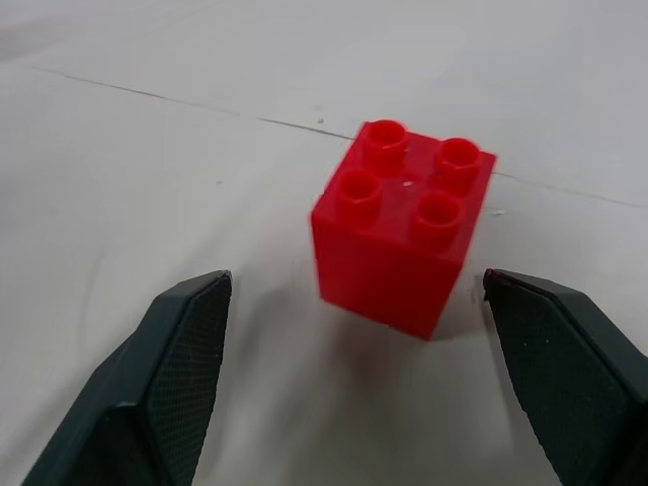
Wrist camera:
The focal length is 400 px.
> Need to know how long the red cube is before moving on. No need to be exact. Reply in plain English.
Maybe 45 mm.
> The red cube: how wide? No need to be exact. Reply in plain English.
It's about 30 mm across.
